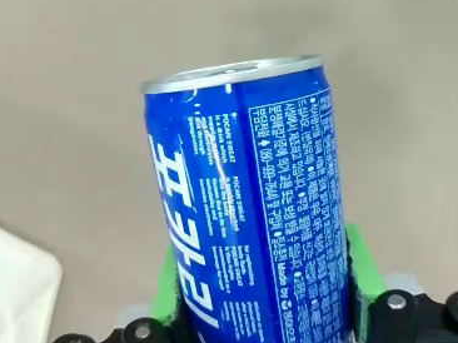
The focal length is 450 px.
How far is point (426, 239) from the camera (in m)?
0.334
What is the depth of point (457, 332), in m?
0.091
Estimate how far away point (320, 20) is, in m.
0.319
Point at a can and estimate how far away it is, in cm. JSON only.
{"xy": [242, 133], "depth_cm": 9.8}
